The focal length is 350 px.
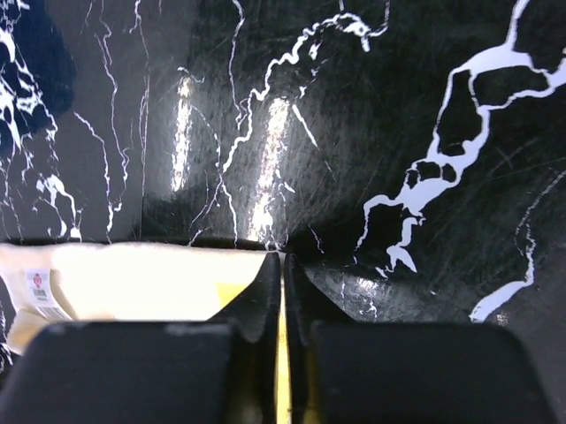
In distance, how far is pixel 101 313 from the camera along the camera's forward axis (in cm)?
21.3

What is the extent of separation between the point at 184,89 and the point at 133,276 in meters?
0.106

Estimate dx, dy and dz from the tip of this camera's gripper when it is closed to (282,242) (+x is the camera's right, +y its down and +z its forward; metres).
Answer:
(0.000, -0.008, 0.003)

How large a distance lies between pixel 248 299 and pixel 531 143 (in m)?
0.097

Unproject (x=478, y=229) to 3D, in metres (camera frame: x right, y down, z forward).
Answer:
(0.066, 0.005, 0.119)

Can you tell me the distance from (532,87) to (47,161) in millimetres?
226

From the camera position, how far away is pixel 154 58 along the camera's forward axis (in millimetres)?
143

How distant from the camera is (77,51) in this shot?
0.157 meters

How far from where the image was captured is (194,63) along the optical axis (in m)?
0.137

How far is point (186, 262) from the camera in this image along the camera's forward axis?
17.1 centimetres

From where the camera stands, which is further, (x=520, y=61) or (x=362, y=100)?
(x=362, y=100)

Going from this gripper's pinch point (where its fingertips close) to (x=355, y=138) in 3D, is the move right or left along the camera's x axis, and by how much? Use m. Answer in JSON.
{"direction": "right", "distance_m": 0.027}

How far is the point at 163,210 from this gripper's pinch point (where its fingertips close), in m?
0.067

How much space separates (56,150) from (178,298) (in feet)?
0.344

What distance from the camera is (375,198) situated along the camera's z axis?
129 mm

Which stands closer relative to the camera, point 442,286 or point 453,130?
point 453,130

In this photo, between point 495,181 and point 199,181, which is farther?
point 199,181

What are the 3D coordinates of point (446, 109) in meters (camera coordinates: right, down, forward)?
(0.051, -0.034, 0.110)

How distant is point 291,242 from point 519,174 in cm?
8.6

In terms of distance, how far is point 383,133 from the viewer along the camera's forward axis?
0.120m

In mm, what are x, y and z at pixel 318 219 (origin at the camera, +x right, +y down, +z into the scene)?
(13, 1, 141)

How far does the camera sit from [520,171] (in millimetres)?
108

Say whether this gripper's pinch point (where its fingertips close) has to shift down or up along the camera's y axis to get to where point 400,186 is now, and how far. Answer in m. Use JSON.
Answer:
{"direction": "up", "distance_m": 0.030}

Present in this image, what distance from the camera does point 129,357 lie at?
0.103 feet

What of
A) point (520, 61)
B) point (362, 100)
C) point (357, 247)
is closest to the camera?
point (520, 61)

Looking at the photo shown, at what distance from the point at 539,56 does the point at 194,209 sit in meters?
0.140

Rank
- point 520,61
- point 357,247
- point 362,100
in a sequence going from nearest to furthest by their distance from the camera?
point 520,61 < point 362,100 < point 357,247
